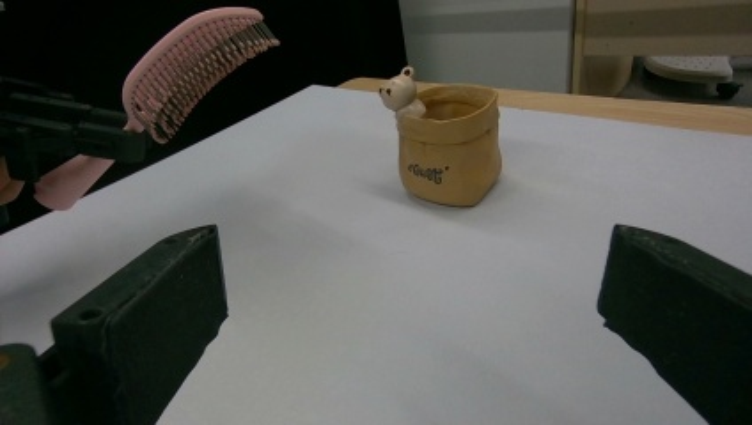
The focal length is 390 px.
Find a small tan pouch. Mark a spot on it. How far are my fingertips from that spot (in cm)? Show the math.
Where the fingertips would meet: at (405, 234), depth: about 11.2 cm
Small tan pouch: at (449, 154), depth: about 28.0 cm
Forward = object depth - fingertip depth = 28.0 - 11.2 = 16.8 cm
Right of the fingertips: about 4.5 cm
Down from the fingertips: about -4.8 cm
Straight-line distance = sqrt(forward^2 + right^2 + down^2) = sqrt(16.8^2 + 4.5^2 + (-4.8)^2) = 18.0 cm
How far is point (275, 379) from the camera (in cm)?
22.0
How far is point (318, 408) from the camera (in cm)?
20.1
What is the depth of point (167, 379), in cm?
7.0
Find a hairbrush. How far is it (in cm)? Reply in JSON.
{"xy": [222, 36], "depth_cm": 26.1}
